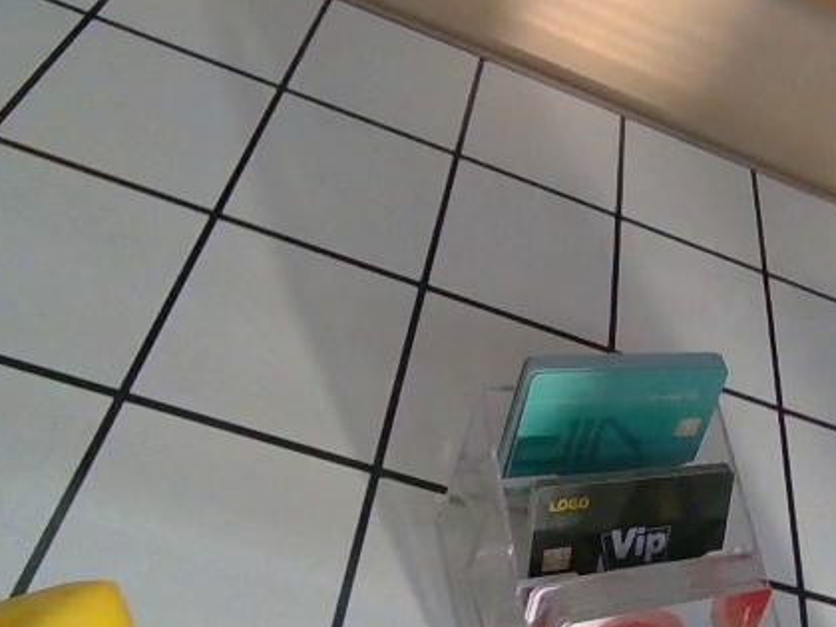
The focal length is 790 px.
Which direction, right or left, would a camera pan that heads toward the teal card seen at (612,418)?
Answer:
right
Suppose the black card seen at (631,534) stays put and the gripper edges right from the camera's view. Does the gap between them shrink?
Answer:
yes
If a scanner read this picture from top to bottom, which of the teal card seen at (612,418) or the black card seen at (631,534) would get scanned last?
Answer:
the black card
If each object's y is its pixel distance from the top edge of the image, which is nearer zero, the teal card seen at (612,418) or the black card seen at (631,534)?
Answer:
the teal card
